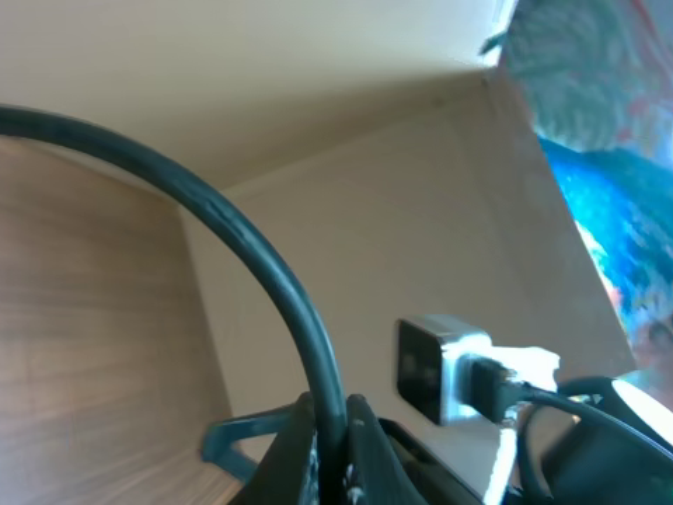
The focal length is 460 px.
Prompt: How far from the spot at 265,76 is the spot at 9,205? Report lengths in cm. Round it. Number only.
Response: 40

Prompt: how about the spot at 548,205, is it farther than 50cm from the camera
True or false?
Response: true

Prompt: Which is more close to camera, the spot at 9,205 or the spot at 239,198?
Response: spot at 9,205

